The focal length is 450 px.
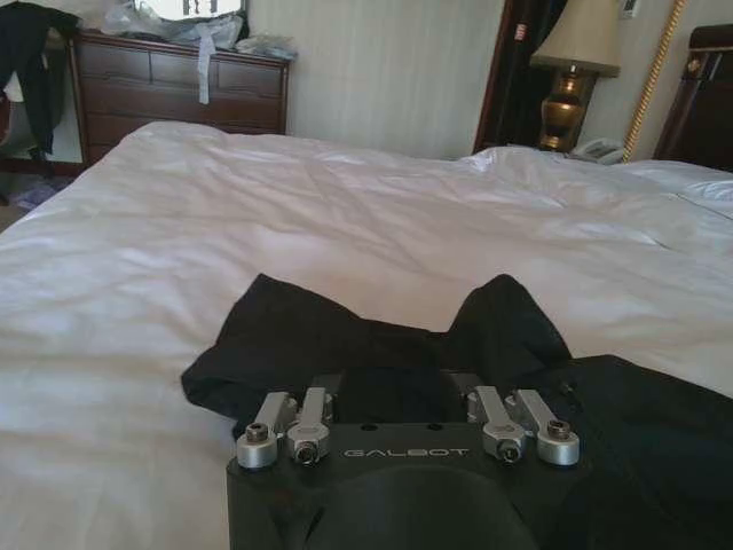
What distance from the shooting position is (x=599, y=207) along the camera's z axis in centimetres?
102.6

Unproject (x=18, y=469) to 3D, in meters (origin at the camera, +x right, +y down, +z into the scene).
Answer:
(-0.182, 0.098, 0.233)

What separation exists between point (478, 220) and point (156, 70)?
2.443 meters

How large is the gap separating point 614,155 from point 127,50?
258.9 centimetres

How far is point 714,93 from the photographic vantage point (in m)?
1.798

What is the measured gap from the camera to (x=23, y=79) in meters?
2.093

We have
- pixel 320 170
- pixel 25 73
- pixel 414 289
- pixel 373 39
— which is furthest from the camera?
pixel 373 39

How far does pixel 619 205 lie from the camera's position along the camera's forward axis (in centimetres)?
98.9

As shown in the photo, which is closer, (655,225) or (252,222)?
(252,222)

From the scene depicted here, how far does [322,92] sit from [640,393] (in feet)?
10.896

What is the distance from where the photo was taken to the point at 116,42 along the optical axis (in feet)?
7.965

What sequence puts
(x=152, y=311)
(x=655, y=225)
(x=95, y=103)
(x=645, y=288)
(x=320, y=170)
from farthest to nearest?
(x=95, y=103), (x=320, y=170), (x=655, y=225), (x=645, y=288), (x=152, y=311)

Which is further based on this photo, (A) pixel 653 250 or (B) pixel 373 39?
(B) pixel 373 39

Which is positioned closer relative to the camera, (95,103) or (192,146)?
(192,146)

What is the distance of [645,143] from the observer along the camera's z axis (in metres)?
2.139

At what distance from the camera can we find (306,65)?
3.150 m

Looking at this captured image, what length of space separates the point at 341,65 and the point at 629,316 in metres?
3.147

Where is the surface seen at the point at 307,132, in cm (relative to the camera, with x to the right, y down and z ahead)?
(-45.2, -109.8, 332.2)

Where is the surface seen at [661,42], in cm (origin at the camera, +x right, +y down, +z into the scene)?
(134.9, -109.9, 206.3)

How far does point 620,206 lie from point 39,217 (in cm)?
105.7

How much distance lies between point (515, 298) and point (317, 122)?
10.706ft

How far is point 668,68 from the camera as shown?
80.13 inches

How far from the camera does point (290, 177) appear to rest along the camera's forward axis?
3.129ft
